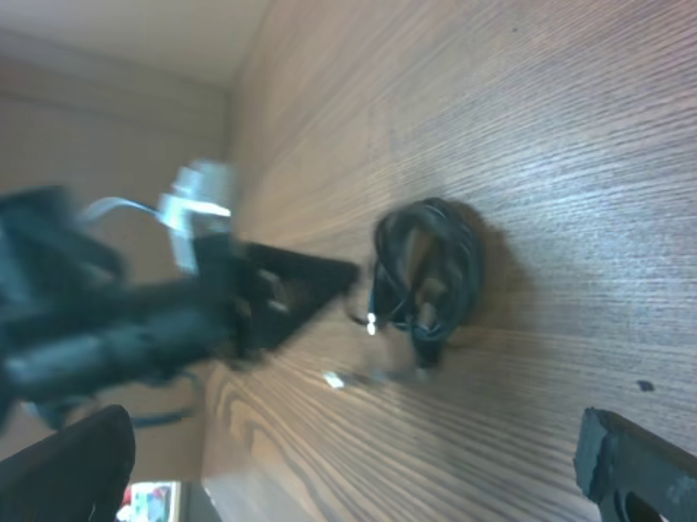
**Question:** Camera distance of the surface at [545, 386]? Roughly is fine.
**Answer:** Approx. 0.22 m.

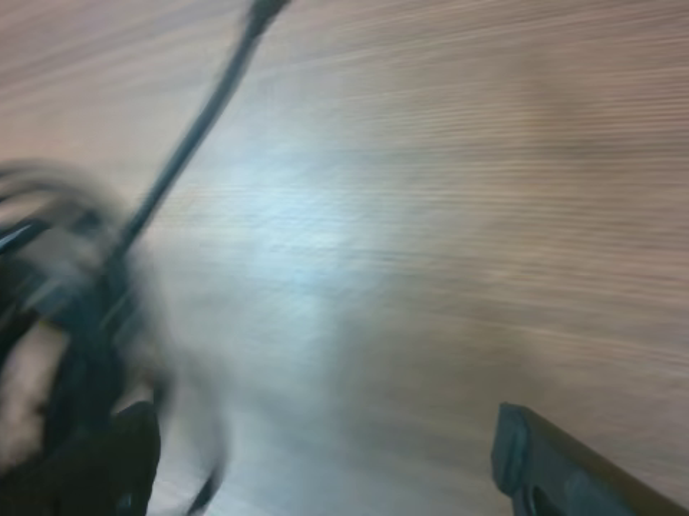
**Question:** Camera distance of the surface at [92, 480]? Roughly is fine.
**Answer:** Approx. 0.07 m.

